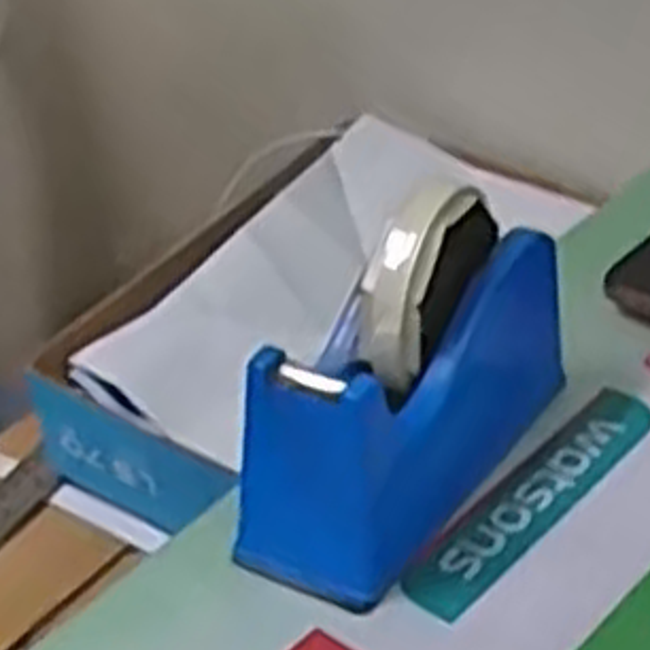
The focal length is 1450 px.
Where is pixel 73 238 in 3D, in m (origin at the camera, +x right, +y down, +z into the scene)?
(-0.216, -0.073, 1.260)

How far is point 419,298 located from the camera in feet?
1.653

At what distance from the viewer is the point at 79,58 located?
114.1 centimetres

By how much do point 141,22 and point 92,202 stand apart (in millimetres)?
175

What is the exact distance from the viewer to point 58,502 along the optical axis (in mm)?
776

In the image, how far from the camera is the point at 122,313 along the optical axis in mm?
765

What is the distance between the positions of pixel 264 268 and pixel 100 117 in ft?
1.435

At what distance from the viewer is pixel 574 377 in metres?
0.600

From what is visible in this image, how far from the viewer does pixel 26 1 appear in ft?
3.617

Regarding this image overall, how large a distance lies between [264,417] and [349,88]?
1.988 ft

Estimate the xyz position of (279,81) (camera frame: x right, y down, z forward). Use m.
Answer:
(-0.035, -0.186, 1.123)

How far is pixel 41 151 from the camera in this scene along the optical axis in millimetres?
1209

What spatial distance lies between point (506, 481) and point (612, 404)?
67 mm

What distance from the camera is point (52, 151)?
47.50 inches

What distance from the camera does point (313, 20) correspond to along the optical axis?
1074 millimetres

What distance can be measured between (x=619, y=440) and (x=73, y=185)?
0.751 metres

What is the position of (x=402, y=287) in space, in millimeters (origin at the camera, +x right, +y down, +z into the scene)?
(27, -13, 511)

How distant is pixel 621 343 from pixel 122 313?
274 millimetres
